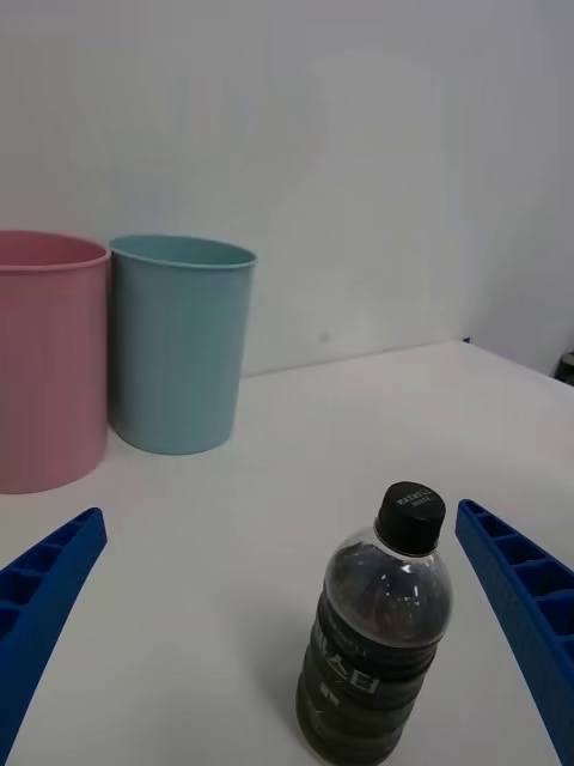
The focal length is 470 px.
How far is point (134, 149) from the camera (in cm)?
52.1
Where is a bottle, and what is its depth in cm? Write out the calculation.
Pixel: (376, 634)
Edges: (317, 609), (440, 640)
Apparent span = sqrt((440 - 317)**2 + (640 - 609)**2) = 127 px
Physical span ~ 6.6 cm
Depth = focal length * physical span / apparent span = 470 * 6.6 / 127 = 24.4 cm
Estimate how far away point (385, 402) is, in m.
0.740
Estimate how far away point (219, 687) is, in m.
0.311
